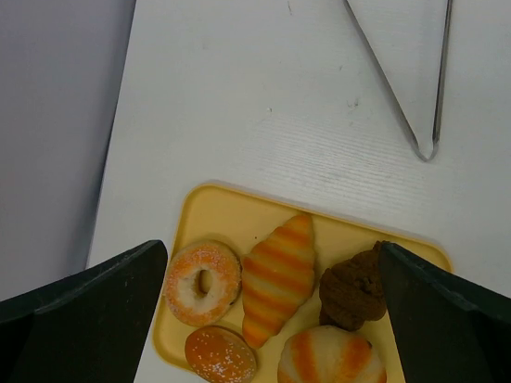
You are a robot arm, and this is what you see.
Where in the image can you see a striped roll? If it isn't there, say "N/A". -> [331, 364]
Point to any bread. If it isn't there, say "N/A". -> [353, 289]
Estimate how far the round orange bun located at [222, 355] sits to the left or right of the gripper tips. Answer in centimeters. Digits only. Use signs: + is right. If it isn't there, say "N/A". -> -6.2
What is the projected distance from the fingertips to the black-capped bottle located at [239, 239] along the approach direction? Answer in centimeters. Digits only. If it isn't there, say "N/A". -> N/A
